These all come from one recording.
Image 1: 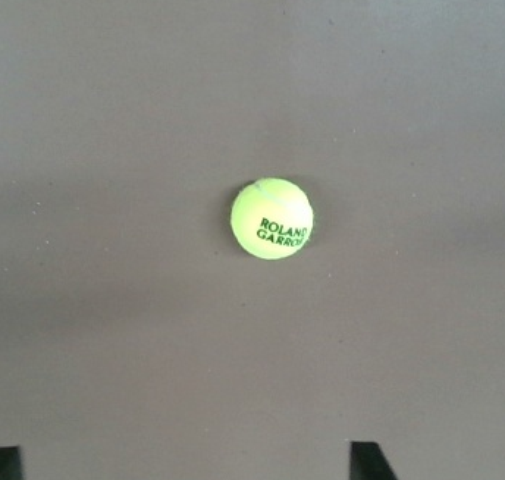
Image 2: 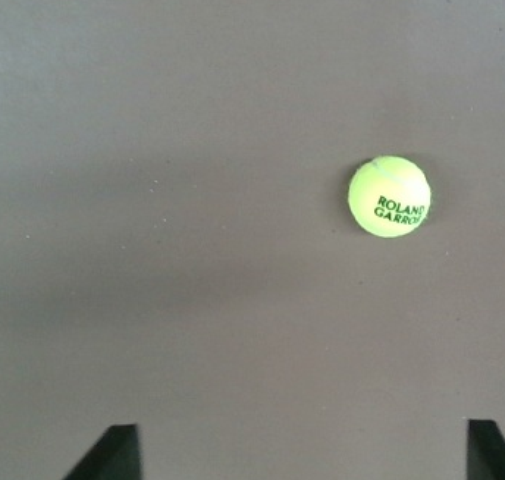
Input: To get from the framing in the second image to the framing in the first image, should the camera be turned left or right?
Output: right
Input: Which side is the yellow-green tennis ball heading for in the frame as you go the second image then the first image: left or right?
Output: left
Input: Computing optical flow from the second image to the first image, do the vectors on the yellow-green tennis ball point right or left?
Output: left
